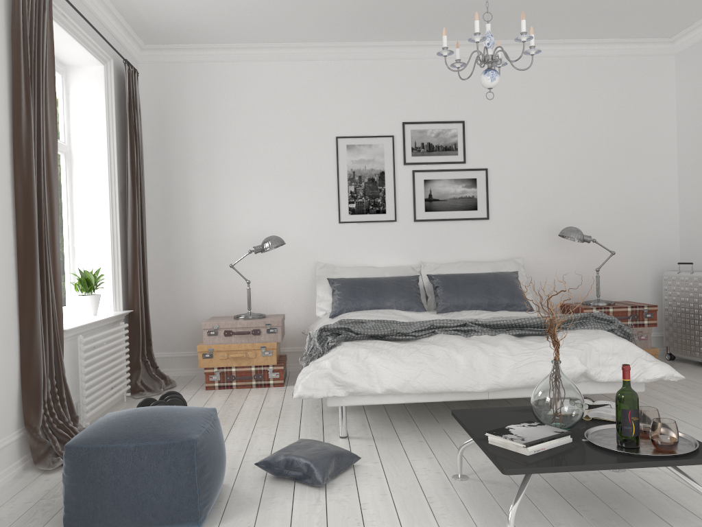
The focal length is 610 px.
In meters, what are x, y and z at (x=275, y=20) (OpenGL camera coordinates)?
(-0.63, 2.01, -5.05)

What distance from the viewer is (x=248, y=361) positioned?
16.3 feet

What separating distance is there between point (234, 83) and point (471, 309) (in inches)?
118

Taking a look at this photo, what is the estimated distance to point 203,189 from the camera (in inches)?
222

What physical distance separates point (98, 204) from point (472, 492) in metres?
3.59

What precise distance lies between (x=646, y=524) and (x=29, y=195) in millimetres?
3250

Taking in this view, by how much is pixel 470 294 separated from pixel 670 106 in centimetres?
285

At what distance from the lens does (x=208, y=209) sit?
18.5 feet

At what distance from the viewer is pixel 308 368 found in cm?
349

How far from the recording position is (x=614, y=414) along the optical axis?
2586 mm

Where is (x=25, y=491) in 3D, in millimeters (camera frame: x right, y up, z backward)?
(-1531, -1073, -2861)

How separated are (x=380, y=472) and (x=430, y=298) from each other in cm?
260

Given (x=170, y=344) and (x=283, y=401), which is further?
(x=170, y=344)

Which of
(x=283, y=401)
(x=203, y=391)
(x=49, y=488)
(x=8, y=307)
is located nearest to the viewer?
(x=49, y=488)

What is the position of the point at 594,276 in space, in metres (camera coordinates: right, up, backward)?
(2.35, -0.13, -5.86)

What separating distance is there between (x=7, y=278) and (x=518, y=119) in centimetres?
454

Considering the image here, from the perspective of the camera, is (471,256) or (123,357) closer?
(123,357)

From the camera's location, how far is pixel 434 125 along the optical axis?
5.75 metres

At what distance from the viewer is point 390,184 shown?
5.73 metres

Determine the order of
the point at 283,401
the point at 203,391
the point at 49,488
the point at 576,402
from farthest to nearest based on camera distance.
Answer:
the point at 203,391 > the point at 283,401 > the point at 49,488 > the point at 576,402

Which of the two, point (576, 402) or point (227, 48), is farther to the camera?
point (227, 48)

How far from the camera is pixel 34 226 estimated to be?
322 cm

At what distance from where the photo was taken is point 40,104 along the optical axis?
11.0 feet
